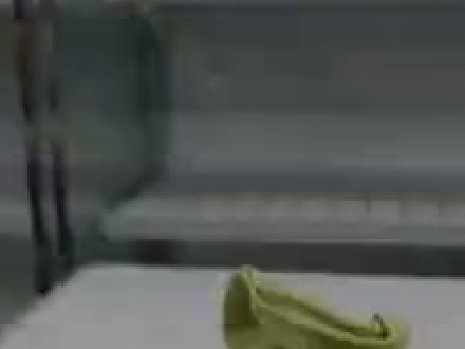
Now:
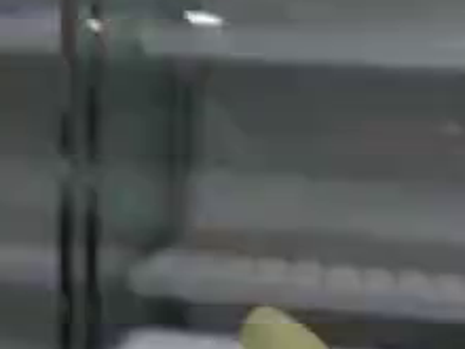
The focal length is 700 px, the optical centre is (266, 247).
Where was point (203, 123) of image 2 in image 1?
[175, 68]
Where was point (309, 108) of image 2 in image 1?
[279, 46]
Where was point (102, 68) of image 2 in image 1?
[54, 20]
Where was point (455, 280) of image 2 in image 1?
[425, 207]
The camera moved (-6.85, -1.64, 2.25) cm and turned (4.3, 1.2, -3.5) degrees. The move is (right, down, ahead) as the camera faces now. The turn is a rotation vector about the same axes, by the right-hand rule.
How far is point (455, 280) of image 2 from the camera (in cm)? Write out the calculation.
In image 1: (425, 207)
Lens distortion: small
With the camera's turn undone = (425, 207) rotated by (-4.3, -1.2, 3.5) degrees = (410, 269)
Parallax in x = 410 - 455 = -45 px
Pixels from centre = 410 - 266 = 144 px
Depth = (focal length * move right - pixels from centre * move ahead) / parallax = (700 * (-6.85) - 144 * 2.25) / (-45) = (-4795 - 324) / (-45) = -5119 / (-45) = 113.8 cm
